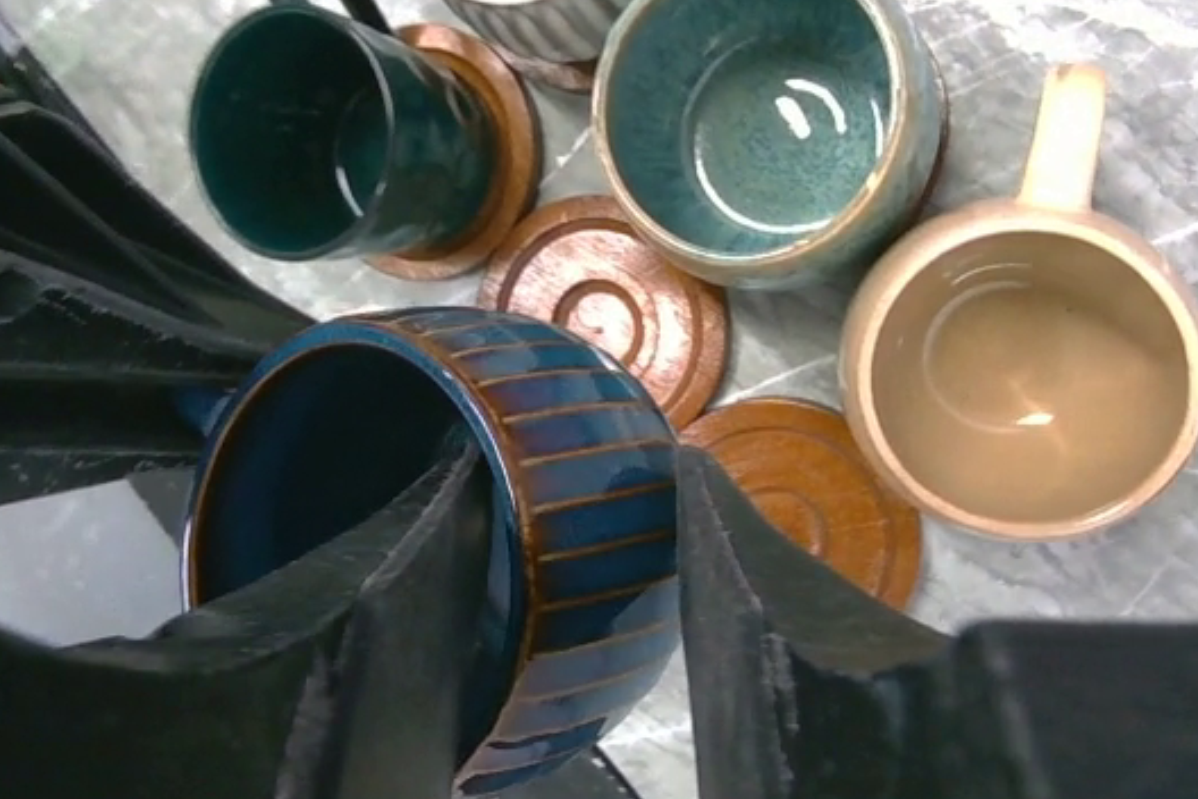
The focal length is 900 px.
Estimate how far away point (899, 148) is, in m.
0.244
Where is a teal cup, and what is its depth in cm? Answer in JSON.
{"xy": [336, 139], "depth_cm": 37.9}
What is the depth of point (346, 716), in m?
0.071
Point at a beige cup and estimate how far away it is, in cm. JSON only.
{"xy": [1022, 355], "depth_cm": 31.1}
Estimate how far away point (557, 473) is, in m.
0.127
